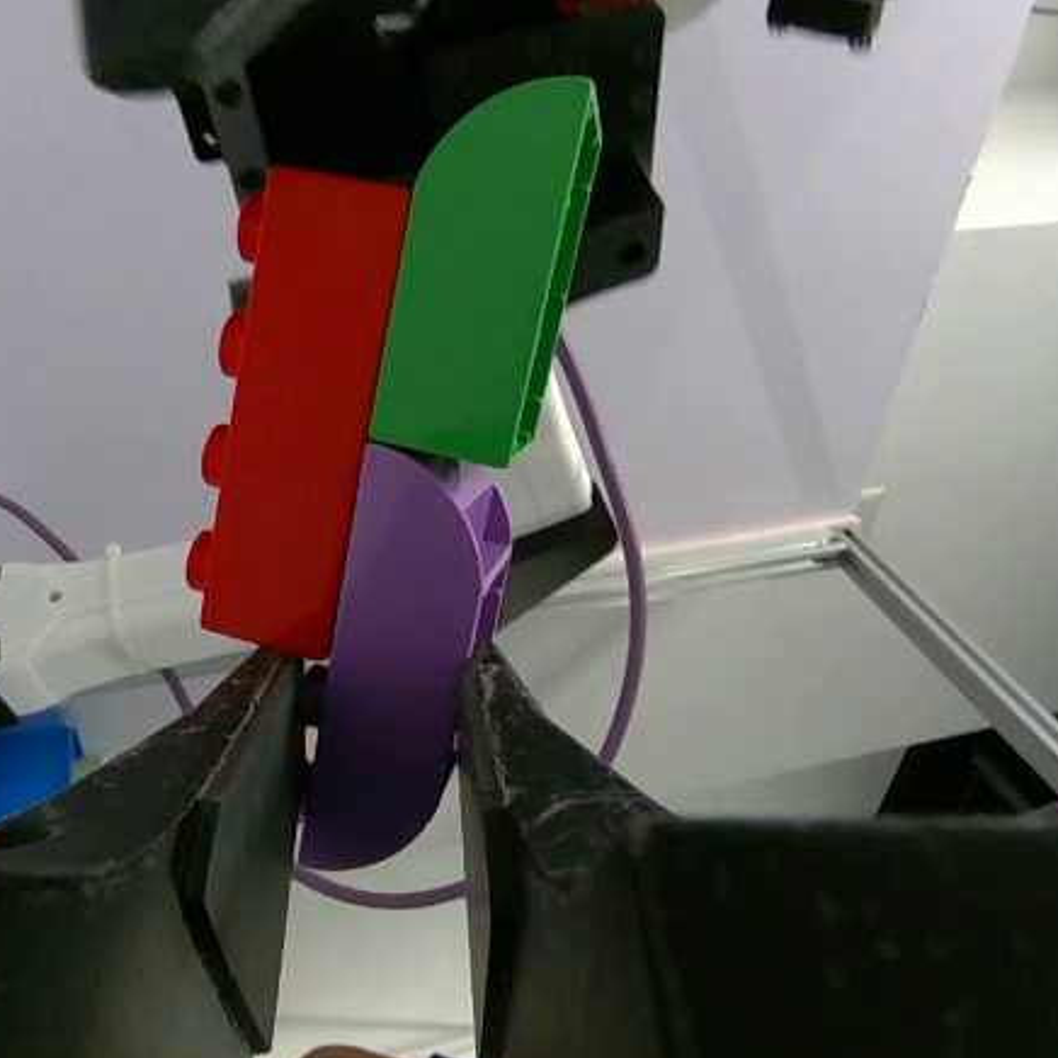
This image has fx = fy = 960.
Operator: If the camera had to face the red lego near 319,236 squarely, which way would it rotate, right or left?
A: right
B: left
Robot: B: left
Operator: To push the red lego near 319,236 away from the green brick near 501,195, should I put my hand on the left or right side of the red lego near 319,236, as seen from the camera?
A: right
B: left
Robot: A: right
